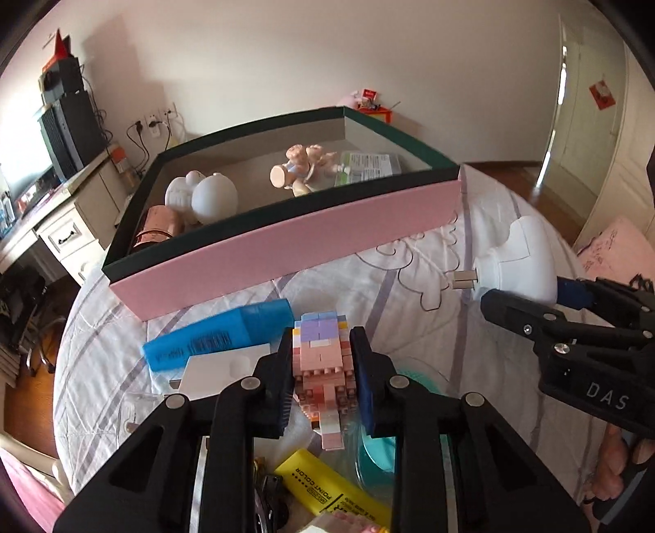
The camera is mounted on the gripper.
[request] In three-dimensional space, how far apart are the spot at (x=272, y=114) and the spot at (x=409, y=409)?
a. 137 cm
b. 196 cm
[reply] a
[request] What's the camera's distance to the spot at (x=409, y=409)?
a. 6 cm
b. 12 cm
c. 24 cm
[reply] a
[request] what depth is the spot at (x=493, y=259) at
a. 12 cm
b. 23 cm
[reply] a
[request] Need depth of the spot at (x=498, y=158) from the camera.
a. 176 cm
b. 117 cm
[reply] a
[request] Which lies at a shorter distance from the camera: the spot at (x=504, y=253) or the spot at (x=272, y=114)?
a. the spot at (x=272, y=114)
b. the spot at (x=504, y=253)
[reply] b
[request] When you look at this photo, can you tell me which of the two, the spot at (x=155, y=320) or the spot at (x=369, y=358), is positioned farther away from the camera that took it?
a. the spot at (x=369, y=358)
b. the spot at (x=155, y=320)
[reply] b
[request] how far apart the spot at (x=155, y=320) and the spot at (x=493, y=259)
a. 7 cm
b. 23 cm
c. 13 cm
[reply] b
